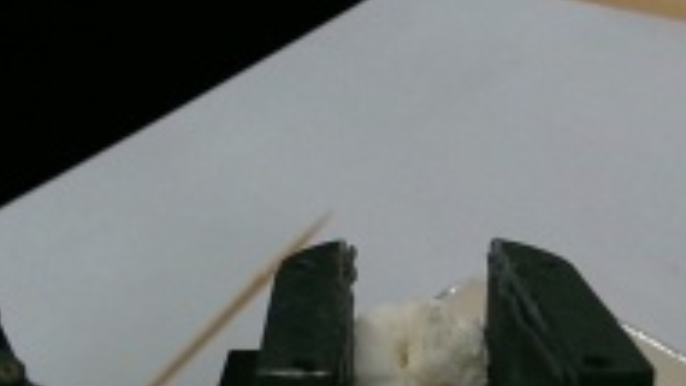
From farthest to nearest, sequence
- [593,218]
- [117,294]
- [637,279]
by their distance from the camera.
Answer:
1. [117,294]
2. [593,218]
3. [637,279]

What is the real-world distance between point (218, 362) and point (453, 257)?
0.117 m

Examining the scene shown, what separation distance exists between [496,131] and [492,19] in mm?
141

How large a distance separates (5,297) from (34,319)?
3.9 centimetres

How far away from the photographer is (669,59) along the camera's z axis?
438mm

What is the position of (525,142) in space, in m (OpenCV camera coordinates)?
(0.097, -0.026, 0.418)

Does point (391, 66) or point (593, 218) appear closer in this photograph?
point (593, 218)

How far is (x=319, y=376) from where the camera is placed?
70 mm

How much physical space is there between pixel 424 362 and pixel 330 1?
1.149 metres

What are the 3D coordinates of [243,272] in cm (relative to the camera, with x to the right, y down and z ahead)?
(-5.0, 4.1, 40.0)

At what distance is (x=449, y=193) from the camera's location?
401 mm

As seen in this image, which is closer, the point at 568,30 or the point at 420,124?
the point at 420,124

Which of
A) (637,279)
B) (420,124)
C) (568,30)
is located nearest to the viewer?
(637,279)

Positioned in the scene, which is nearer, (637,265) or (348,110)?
(637,265)

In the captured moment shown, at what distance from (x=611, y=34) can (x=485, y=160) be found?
13.5 centimetres

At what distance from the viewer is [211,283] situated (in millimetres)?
401

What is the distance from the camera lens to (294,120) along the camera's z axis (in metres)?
0.517

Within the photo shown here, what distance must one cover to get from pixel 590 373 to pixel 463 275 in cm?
28.2

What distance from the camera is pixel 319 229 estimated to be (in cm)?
40.9

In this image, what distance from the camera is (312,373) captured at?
71mm

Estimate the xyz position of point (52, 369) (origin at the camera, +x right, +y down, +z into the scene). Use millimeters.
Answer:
(-143, 87, 382)

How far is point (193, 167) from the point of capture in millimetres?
506

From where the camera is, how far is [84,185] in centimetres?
53.5
